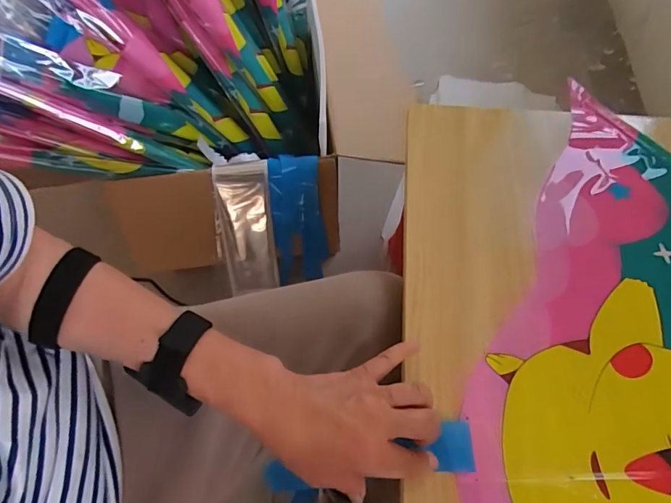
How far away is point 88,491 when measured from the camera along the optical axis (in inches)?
12.38

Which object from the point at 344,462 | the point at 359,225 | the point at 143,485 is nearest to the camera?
the point at 344,462

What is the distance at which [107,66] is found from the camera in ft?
2.182

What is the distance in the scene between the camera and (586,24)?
134.3cm

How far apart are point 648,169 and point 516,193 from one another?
16.0 centimetres

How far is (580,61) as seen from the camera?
1.339 metres

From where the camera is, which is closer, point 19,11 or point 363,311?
point 363,311

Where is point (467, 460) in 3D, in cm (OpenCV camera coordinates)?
(12.0, 19.1, 39.5)

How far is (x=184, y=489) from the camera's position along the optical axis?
0.367 m

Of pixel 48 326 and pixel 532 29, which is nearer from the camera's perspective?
pixel 48 326

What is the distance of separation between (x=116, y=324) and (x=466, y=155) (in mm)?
421

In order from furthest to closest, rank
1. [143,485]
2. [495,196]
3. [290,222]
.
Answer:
1. [290,222]
2. [495,196]
3. [143,485]

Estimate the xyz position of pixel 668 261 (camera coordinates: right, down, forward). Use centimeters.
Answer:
(35.3, 1.0, 46.0)

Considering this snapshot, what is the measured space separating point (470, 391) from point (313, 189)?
472mm

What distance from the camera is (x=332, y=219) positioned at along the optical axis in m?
0.815

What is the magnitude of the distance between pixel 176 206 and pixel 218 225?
0.258 feet

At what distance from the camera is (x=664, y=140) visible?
0.577 metres

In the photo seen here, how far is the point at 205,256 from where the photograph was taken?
32.15 inches

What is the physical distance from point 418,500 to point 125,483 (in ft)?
0.798

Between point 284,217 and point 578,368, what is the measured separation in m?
0.541

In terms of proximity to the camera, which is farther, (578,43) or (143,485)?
(578,43)

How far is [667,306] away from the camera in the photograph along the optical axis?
17.23 inches

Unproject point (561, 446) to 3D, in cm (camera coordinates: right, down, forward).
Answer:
(19.7, 17.1, 37.8)
